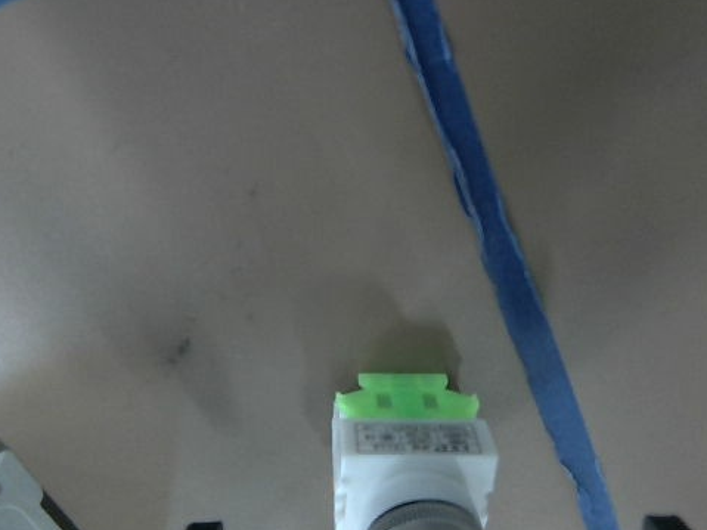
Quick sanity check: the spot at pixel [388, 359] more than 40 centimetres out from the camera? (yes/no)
no
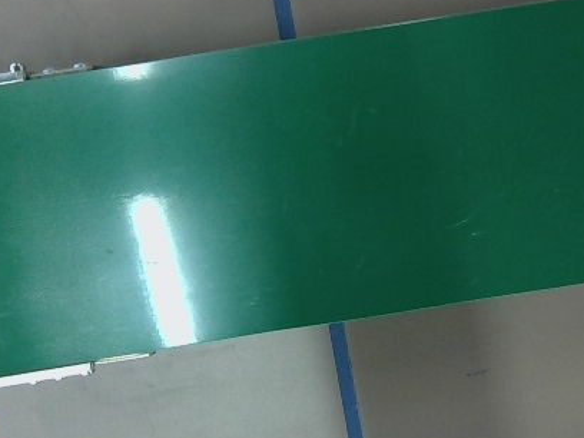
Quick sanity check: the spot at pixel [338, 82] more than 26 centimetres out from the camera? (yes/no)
yes
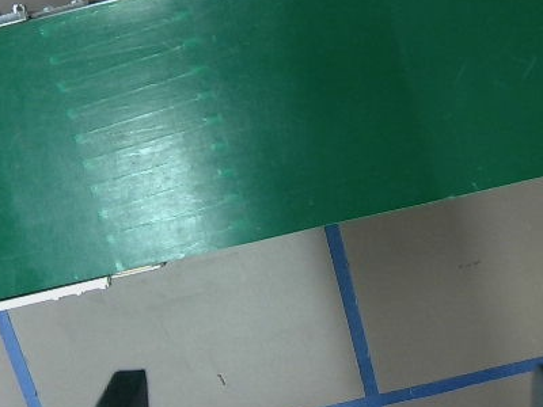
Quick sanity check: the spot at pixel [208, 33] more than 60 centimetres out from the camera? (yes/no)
no
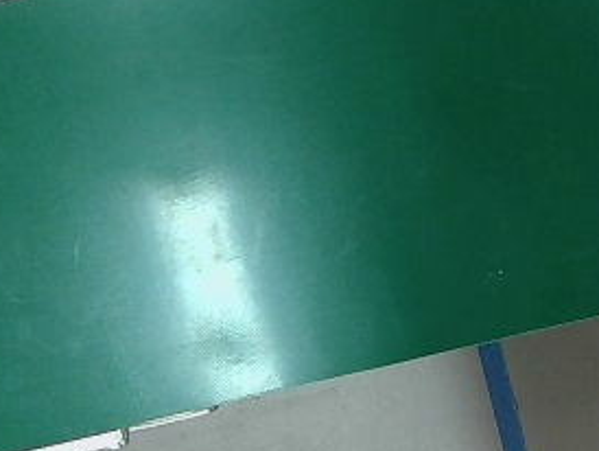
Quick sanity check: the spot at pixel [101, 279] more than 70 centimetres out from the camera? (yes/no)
no
